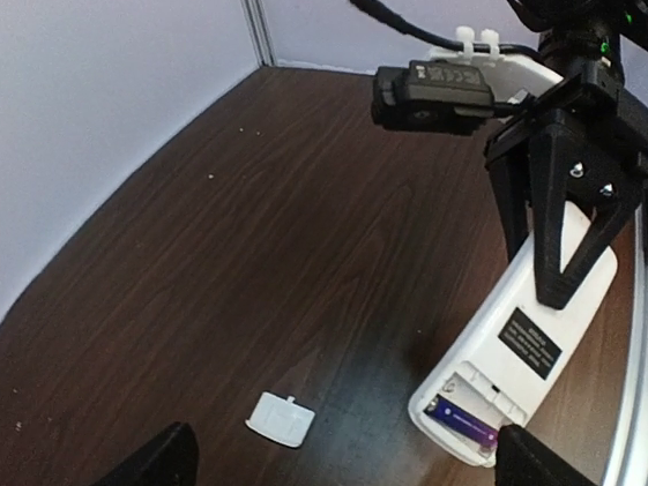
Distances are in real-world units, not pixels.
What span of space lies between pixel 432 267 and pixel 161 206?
0.37m

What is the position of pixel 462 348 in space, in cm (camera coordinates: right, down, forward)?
(5.8, 4.4, 15.2)

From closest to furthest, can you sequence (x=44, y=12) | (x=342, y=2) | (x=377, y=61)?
(x=44, y=12), (x=342, y=2), (x=377, y=61)

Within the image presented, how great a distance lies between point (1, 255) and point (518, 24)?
0.86 m

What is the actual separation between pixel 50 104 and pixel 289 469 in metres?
0.57

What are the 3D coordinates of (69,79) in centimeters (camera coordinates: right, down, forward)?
(-38.6, -24.7, 46.9)

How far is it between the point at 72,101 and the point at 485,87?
1.917ft

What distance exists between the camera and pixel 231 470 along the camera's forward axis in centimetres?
27.5

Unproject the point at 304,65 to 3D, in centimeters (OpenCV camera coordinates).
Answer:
(-4.2, -36.1, 73.6)

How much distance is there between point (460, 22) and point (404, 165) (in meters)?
0.30

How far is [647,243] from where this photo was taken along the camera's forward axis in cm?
32.0

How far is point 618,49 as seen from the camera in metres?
0.17

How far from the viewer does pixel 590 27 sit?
16.2cm

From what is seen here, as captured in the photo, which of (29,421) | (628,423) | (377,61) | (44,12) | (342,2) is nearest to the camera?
(628,423)

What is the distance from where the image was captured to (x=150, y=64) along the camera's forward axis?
1.911ft

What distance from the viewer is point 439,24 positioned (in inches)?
22.09

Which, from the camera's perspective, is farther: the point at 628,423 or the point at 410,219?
the point at 410,219

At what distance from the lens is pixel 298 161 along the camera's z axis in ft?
1.68

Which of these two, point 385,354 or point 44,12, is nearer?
point 385,354

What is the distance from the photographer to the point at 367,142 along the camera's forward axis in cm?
51.2

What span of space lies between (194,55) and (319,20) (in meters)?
0.25

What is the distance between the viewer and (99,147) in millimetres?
554

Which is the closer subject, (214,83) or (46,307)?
(46,307)
